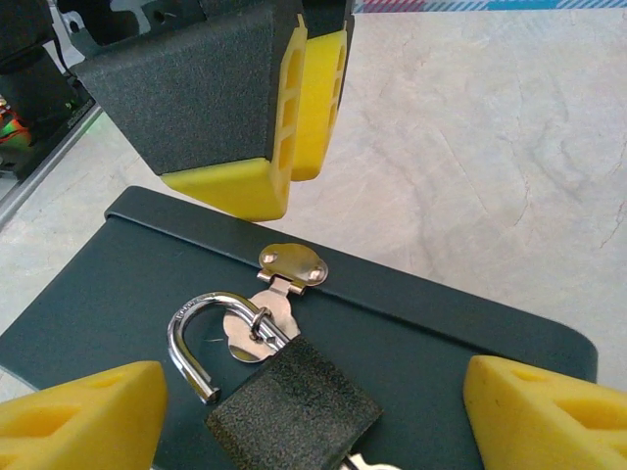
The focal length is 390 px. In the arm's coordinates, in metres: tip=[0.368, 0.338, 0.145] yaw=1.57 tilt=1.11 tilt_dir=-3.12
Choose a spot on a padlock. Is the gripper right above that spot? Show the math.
Padlock: at (294, 416)
Spot straight below the gripper: (315, 381)
Offset right in the picture ≈ -0.004 m
Offset up in the picture ≈ -0.009 m
Picture right, in the arm's axes = (cos(yaw), sin(yaw)) = (cos(1.57), sin(1.57)) = (0.001, 1.000)
Picture up, in the arm's axes = (-sin(yaw), cos(yaw)) = (-1.000, 0.001)
Move = offset right × picture right + offset up × picture up = -0.004 × (0.001, 1.000) + (-0.009) × (-1.000, 0.001) = (0.009, -0.004) m
Goal = tip + move = (0.368, 0.338) + (0.009, -0.004) = (0.377, 0.334) m
Length of the move = √(0.009² + (-0.004)²) = 0.010 m
Lined up (within 0.02 m)? 0.010 < 0.02, so yes
